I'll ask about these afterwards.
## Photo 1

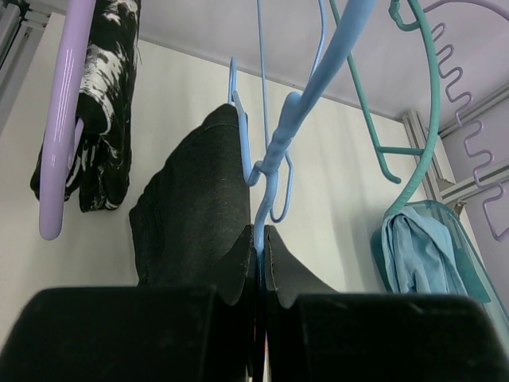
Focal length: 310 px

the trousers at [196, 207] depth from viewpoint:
24.4 cm
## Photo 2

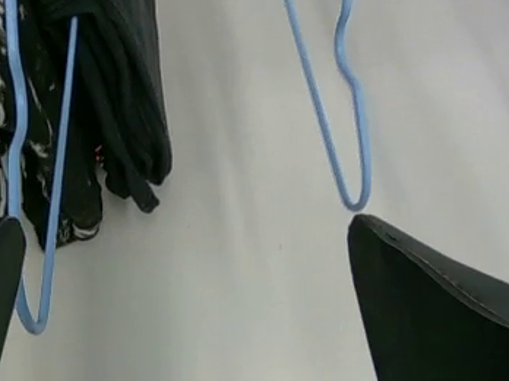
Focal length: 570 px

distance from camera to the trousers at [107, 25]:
30.8 cm
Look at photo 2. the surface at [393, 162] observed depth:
58.6 cm
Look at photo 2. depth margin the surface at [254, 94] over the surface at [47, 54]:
29.0 cm
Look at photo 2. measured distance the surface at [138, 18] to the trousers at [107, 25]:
4.8 cm
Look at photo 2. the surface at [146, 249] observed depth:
52.0 cm
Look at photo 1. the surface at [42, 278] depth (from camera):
42.3 cm
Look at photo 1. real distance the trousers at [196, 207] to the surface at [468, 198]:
77.4 cm
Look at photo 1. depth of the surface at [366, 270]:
65.6 cm
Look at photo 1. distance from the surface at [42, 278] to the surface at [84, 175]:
17.1 cm
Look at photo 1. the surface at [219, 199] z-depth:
23.7 cm
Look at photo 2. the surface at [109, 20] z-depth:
30.7 cm
